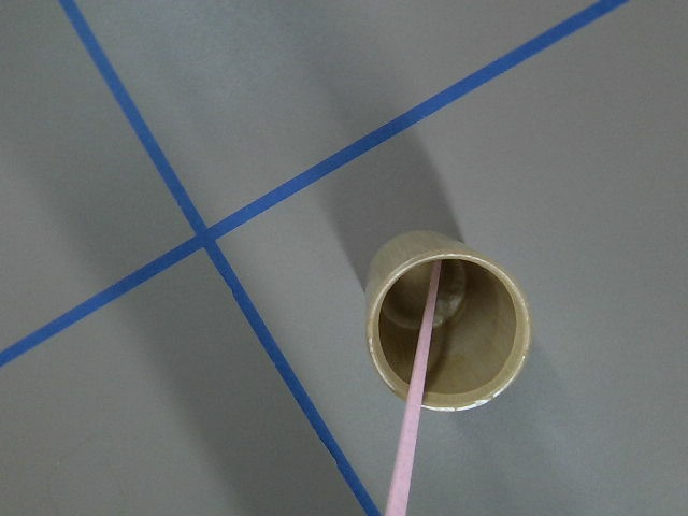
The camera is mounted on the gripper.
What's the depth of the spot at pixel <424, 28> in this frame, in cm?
Roughly 34.1 cm.
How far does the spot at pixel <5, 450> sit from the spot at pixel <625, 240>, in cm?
Roughly 50.8 cm.
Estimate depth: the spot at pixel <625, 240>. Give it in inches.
Roughly 14.0 in.
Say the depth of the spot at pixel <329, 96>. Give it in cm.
Roughly 35.0 cm.
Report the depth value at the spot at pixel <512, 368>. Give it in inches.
Roughly 9.6 in.
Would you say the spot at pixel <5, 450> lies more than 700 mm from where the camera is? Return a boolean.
False
